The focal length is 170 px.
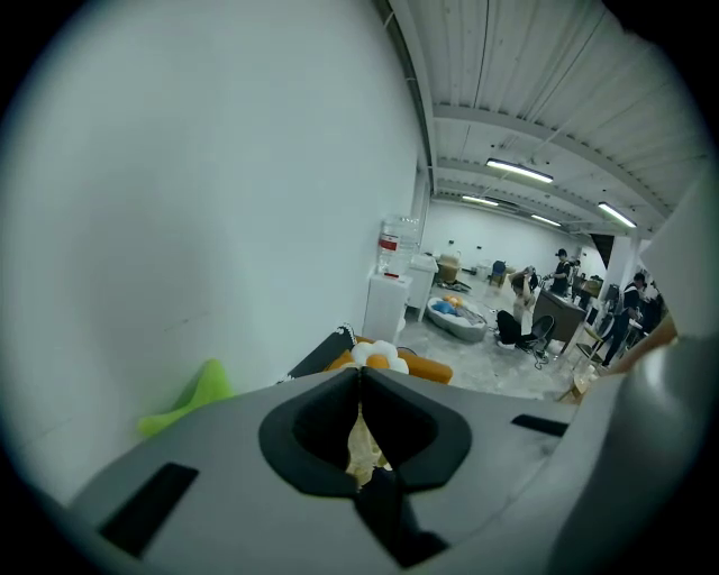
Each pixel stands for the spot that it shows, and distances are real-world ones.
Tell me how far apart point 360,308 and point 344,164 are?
95.8cm

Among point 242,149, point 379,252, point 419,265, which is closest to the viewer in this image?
point 242,149

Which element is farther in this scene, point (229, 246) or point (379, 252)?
point (379, 252)

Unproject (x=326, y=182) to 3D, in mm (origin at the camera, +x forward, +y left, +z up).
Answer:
(603, 132, 414)

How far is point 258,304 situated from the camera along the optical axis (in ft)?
1.542

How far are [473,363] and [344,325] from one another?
1588mm

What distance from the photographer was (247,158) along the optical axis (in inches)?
12.25

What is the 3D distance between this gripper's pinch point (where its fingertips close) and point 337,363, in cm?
69.1

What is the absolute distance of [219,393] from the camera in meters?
0.321

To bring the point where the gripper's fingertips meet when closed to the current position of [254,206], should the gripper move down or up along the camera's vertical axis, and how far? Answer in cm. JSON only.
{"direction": "up", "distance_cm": 26.4}

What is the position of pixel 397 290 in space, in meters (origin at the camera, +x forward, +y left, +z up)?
(1.283, -0.287, -0.027)

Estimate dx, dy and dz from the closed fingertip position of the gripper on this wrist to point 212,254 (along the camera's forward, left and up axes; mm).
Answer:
(203, 343, 128)

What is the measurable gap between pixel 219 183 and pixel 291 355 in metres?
0.643

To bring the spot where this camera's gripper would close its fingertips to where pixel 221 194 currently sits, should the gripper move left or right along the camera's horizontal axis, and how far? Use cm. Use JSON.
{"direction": "left", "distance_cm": 31.8}

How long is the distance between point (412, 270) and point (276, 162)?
1.948 m

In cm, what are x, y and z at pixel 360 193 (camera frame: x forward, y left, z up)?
(87.2, -0.2, 51.8)

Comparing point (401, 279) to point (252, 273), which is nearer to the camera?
point (252, 273)

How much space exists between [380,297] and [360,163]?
0.938m

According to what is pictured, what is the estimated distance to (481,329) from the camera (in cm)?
187.7

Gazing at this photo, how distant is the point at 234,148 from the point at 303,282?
484 mm

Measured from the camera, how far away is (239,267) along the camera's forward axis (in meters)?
0.387

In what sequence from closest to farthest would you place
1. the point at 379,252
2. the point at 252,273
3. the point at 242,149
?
the point at 242,149 < the point at 252,273 < the point at 379,252

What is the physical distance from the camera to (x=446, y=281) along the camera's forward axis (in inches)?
144.03

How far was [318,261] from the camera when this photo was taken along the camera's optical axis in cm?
69.6

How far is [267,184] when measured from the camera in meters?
0.390

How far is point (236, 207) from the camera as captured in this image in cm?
33.4

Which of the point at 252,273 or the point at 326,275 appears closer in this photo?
the point at 252,273
